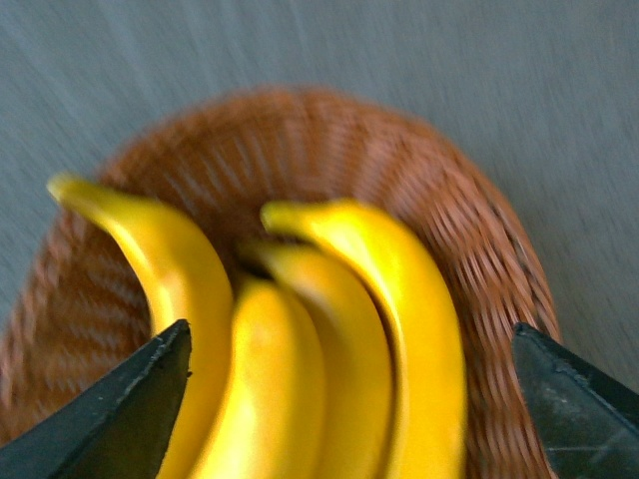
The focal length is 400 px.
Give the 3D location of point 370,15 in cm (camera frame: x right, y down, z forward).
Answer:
(4.4, -19.5, 33.6)

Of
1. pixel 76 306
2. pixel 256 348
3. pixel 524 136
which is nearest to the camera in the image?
pixel 256 348

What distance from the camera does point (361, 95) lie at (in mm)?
301

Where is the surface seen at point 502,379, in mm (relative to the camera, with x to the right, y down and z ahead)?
(86, 64, 185)

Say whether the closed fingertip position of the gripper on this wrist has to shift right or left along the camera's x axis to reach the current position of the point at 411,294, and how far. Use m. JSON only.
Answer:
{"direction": "right", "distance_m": 0.036}

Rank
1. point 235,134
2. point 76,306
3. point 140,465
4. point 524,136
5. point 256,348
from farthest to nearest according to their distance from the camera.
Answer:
point 524,136 → point 235,134 → point 76,306 → point 256,348 → point 140,465

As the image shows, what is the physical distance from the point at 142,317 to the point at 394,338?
5.35 inches

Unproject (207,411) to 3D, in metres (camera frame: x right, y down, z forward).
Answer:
(-0.045, 0.067, 0.159)

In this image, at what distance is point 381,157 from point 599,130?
193 mm

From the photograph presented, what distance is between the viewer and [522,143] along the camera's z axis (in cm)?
28.9

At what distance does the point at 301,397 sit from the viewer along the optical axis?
150 millimetres

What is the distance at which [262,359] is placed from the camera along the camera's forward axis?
0.155 m

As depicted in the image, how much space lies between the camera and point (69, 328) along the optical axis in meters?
0.184

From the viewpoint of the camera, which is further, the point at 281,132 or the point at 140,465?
the point at 281,132

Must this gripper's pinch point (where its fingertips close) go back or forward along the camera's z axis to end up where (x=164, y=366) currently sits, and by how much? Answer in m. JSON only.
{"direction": "back", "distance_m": 0.018}

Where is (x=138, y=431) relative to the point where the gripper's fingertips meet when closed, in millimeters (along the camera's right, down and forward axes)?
(-42, 13, -26)

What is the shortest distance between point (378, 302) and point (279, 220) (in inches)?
2.78

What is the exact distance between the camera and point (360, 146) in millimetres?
225

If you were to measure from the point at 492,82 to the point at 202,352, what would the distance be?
29.3 centimetres

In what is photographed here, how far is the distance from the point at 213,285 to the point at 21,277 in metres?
0.144

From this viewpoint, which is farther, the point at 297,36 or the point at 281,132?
the point at 297,36

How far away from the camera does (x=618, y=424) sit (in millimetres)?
69

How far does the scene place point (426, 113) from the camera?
29.6 centimetres

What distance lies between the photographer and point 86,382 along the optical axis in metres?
0.189

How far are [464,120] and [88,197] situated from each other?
25.3cm

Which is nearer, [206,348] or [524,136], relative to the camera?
[206,348]

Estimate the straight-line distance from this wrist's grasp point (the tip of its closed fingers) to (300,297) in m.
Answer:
0.093
